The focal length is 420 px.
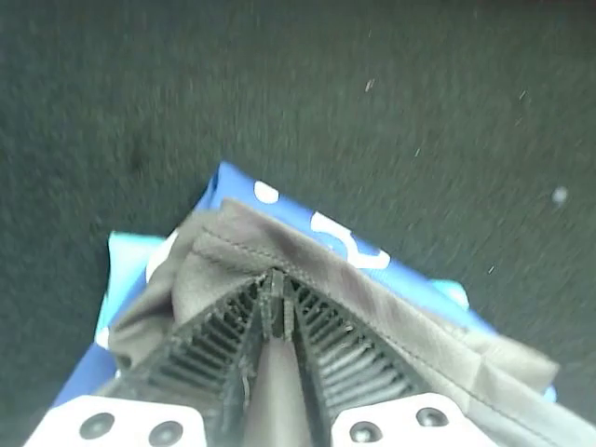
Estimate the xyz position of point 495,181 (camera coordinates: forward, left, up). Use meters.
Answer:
(0.225, -0.107, 0.020)

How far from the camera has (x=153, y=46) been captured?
0.18 m

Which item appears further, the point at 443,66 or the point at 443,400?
the point at 443,66

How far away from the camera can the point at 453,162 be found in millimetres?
218

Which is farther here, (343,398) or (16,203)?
(16,203)

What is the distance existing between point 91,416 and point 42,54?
146mm

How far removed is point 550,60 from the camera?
24.2cm

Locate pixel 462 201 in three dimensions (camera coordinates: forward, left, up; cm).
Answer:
(21.8, -8.6, 0.9)

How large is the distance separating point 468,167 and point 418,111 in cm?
4.0

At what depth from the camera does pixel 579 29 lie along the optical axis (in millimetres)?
250

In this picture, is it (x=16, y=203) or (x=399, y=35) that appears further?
(x=399, y=35)

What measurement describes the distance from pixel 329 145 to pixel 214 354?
126 millimetres

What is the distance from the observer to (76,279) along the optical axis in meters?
0.16

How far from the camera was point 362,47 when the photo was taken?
20.6cm

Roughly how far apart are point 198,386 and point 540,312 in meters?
0.21

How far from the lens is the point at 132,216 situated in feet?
0.55

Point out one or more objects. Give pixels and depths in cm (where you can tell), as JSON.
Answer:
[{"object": "light-blue shirt", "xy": [131, 256], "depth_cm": 15.8}, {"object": "blue shirt", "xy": [236, 190]}]

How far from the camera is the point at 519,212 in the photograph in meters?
0.23
